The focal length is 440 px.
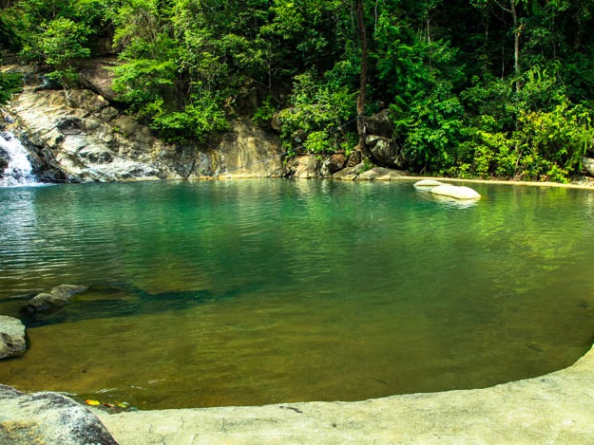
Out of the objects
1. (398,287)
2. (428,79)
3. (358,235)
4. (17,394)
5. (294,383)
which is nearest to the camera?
(17,394)

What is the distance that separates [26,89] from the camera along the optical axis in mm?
27177

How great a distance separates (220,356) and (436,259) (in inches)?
173

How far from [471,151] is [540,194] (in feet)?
20.2

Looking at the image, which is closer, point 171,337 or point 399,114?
point 171,337

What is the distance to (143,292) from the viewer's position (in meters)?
5.89

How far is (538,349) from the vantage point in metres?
4.14

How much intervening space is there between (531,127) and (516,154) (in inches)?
48.7

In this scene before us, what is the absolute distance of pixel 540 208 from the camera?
12.2m

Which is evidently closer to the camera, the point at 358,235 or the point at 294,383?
the point at 294,383

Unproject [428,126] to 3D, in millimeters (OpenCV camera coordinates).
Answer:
(6330, -4645, 21680)

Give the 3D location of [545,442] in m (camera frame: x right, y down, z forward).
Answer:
(1.33, 1.19, 2.43)

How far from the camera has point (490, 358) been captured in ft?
13.0

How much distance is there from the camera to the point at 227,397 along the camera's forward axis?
340 centimetres

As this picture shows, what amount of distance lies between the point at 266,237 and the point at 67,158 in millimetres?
20308

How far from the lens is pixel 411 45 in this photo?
23.6 meters

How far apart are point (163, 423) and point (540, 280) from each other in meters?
5.39

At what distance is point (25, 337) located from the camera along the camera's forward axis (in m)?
4.36

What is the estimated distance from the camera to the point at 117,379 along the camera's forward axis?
3674 millimetres

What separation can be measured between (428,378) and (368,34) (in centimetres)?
2469

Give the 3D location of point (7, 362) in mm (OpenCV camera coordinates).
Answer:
(-2672, 1296, 3998)

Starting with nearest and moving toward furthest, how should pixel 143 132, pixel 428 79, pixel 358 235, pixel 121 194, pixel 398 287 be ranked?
pixel 398 287 → pixel 358 235 → pixel 121 194 → pixel 428 79 → pixel 143 132

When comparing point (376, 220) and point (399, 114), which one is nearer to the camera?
point (376, 220)
